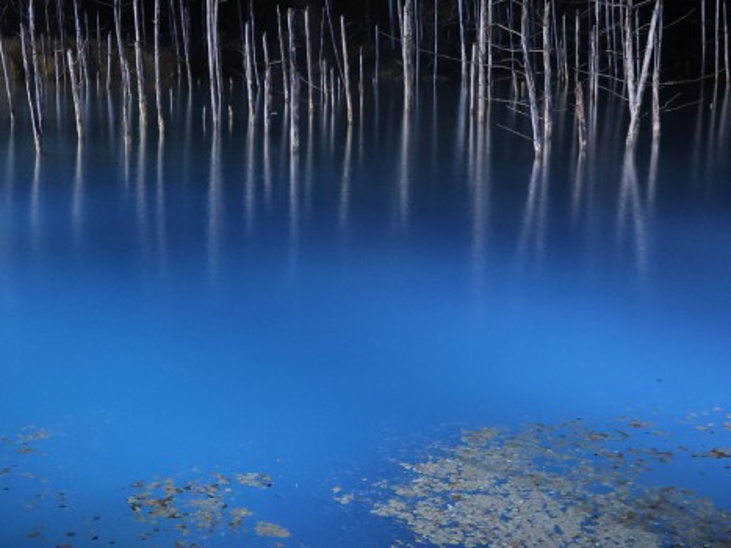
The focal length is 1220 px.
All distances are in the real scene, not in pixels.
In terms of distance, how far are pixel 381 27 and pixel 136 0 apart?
19.5 metres

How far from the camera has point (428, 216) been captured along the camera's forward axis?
38.1ft

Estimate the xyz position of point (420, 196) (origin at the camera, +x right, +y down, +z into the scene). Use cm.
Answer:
(57, -82, 1287)

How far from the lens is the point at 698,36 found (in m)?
35.2

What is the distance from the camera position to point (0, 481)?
500 cm

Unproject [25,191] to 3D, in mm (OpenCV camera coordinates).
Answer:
(-3631, -879, 12882)

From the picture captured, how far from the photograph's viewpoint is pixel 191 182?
44.9 ft

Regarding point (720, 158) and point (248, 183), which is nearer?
point (248, 183)

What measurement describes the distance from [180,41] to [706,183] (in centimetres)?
2105

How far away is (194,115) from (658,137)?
8736 millimetres

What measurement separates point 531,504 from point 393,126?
1618 centimetres

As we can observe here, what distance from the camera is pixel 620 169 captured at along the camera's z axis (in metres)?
14.9

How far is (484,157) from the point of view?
16.0 meters

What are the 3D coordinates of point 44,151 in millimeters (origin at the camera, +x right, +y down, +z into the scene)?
(-4411, -1690, 16572)

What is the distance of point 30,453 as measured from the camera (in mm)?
5337

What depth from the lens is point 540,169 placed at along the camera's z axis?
48.3 ft

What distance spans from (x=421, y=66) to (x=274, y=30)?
14.7 ft

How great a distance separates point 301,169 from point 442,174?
66.6 inches

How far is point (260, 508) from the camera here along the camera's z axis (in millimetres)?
4745
